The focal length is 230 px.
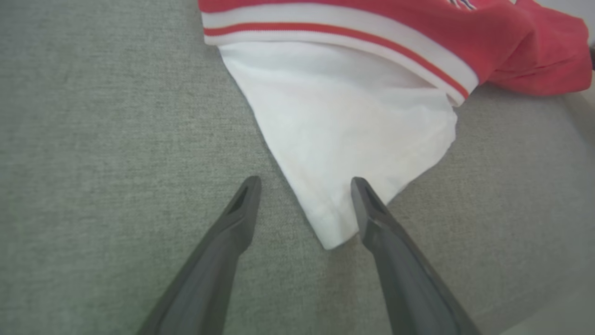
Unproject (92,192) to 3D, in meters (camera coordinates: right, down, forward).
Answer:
(-0.077, 0.006, 0.081)

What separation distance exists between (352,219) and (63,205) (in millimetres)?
113

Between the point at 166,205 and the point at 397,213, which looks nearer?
the point at 166,205

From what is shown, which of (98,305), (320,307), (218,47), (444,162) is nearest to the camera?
(98,305)

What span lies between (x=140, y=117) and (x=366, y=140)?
0.109 m

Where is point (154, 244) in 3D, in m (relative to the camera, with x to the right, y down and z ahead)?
(-0.052, 0.025, 0.081)

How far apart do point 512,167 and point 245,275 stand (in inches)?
7.61

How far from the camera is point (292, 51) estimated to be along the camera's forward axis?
0.384 feet

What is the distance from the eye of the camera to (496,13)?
98 millimetres

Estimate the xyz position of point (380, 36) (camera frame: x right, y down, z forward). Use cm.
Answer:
(4.2, -7.0, 11.2)

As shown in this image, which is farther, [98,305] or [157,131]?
[157,131]

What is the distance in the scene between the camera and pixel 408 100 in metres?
0.129

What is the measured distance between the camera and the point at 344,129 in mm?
120

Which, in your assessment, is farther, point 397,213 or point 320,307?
point 397,213

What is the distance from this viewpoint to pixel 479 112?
17.3 cm

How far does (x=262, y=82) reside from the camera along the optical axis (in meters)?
0.121

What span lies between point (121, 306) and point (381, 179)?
0.386 ft

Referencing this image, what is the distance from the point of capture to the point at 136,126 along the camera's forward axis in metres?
0.096

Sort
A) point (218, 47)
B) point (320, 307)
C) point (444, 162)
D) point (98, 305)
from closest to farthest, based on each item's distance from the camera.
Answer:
1. point (98, 305)
2. point (320, 307)
3. point (218, 47)
4. point (444, 162)

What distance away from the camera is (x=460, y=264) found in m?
0.115

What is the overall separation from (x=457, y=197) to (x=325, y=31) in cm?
11.8

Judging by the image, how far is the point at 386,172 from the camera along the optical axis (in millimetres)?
115

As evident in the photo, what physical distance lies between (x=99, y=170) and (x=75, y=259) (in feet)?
0.107
